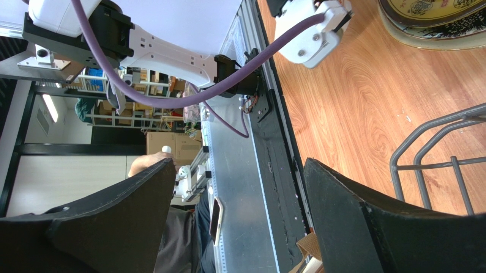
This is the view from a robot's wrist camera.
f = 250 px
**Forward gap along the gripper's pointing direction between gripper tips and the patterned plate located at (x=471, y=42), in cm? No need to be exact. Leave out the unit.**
12

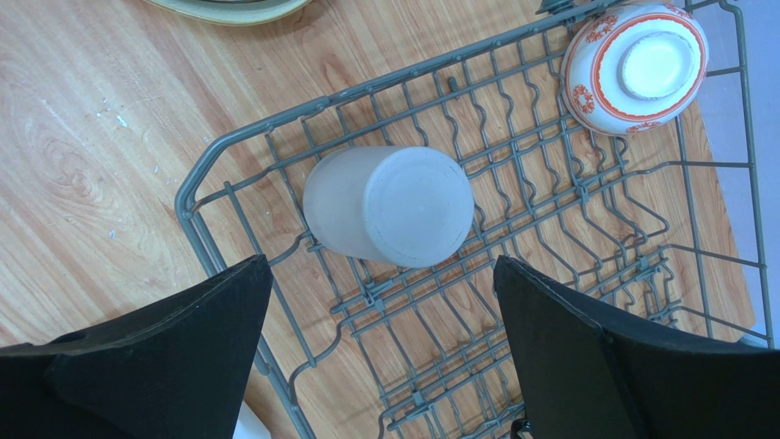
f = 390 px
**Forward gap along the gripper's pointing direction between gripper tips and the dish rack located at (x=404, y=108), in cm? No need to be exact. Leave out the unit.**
20

